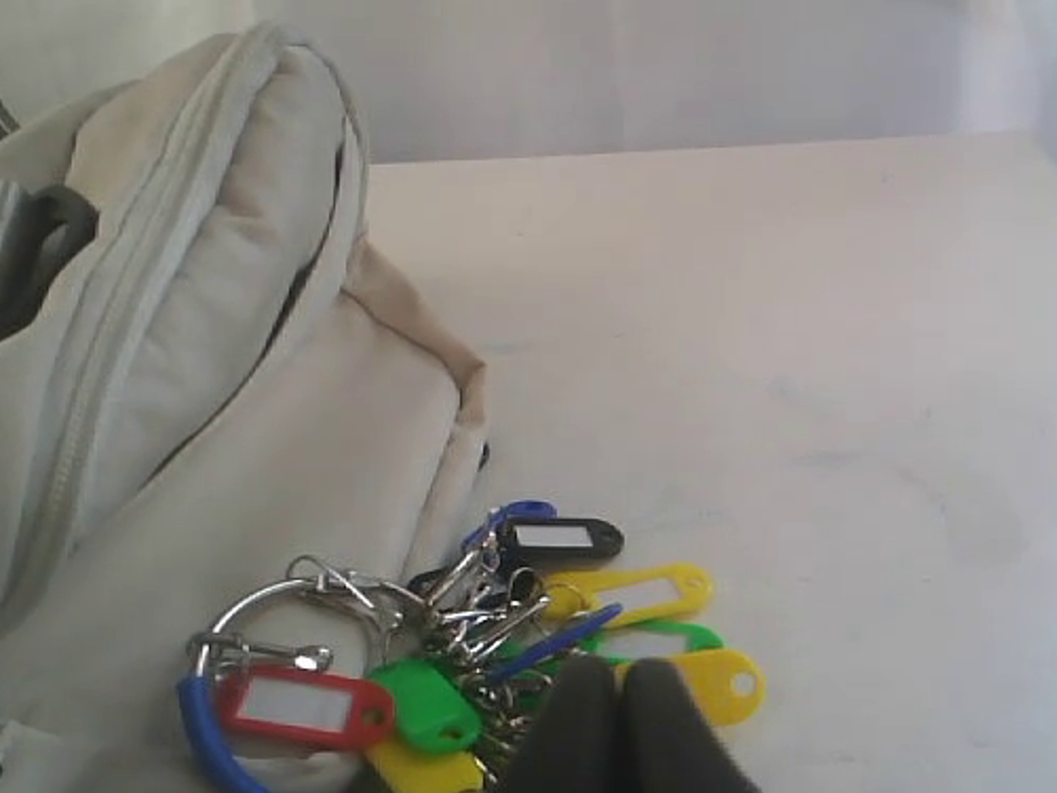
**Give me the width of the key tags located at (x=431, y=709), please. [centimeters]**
The real-world width of the key tags located at (x=431, y=709) is close to 2.0cm.

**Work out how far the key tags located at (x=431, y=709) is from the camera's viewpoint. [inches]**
The camera is separated from the key tags located at (x=431, y=709) by 11.7in.

